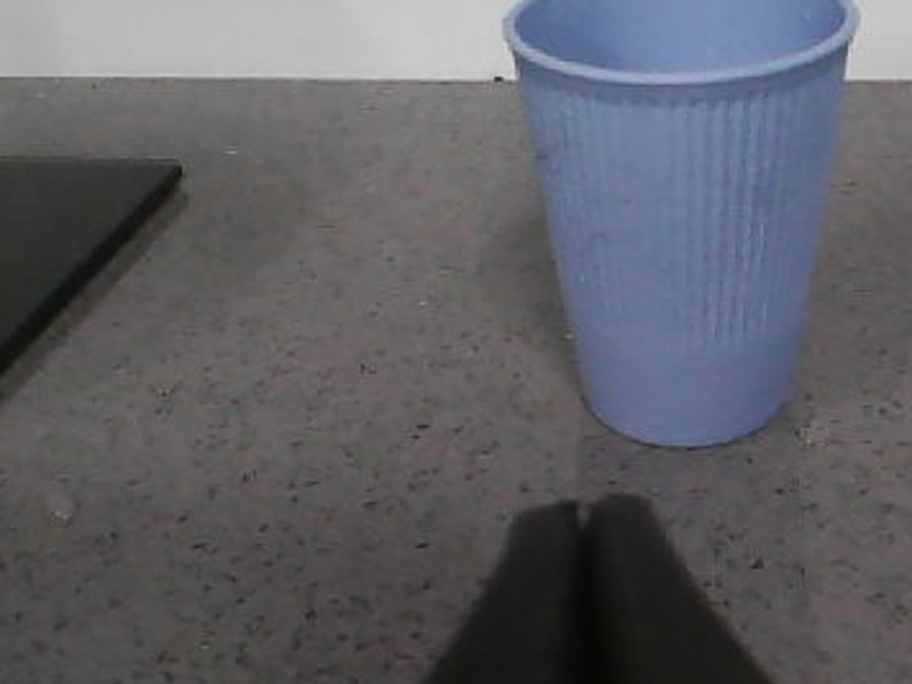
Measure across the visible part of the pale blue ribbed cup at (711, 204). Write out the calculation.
True span: about 6.6 cm
Edges: (546, 204), (826, 204)
Span in pixels = 826 - 546 = 280 px
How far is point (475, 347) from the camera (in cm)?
37.0
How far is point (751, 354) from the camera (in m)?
0.31
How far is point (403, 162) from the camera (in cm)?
48.5
